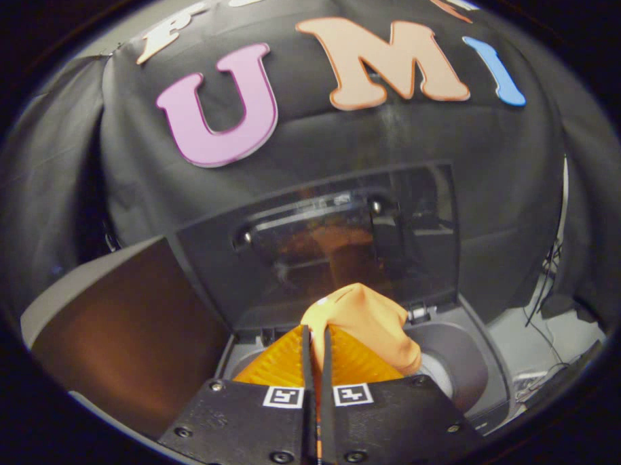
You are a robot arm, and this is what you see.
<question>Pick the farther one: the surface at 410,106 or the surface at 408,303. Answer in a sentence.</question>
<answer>As for the surface at 410,106 and the surface at 408,303, the farther away is the surface at 410,106.</answer>
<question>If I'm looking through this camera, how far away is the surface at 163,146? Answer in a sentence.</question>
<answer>Looking through the camera, the surface at 163,146 is about 41.5 cm away.</answer>
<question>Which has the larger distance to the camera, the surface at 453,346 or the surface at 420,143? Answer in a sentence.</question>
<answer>Between the surface at 420,143 and the surface at 453,346, the one that lies farther from the camera is the surface at 420,143.</answer>
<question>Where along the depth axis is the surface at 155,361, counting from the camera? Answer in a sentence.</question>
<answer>The estimated depth of the surface at 155,361 from the camera is 17.3 cm.</answer>
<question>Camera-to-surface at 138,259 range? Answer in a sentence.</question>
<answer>Seen from the camera, the surface at 138,259 lies at a depth of 21.4 cm.</answer>
